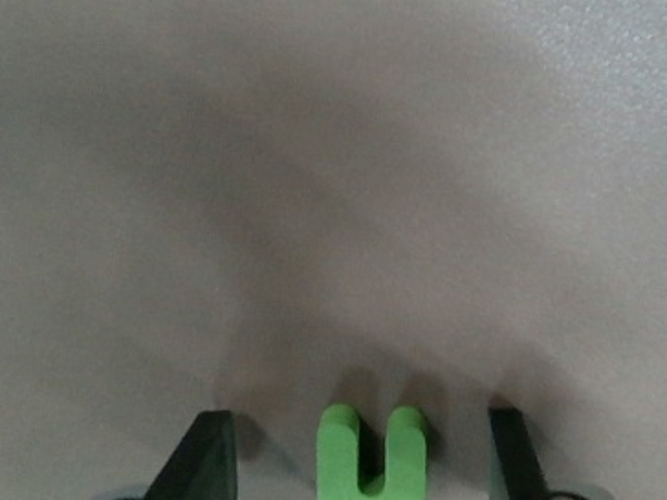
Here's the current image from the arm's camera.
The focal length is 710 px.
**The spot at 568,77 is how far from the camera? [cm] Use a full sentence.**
Looking through the camera, the spot at 568,77 is about 13.0 centimeters away.

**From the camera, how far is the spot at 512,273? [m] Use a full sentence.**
In camera coordinates, the spot at 512,273 has a depth of 0.143 meters.

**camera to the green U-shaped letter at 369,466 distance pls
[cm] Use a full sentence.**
The camera is separated from the green U-shaped letter at 369,466 by 15.9 centimeters.

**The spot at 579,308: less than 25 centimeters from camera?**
yes

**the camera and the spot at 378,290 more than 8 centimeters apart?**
yes

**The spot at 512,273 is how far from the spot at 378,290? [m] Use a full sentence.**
The distance of the spot at 378,290 from the spot at 512,273 is about 0.028 meters.

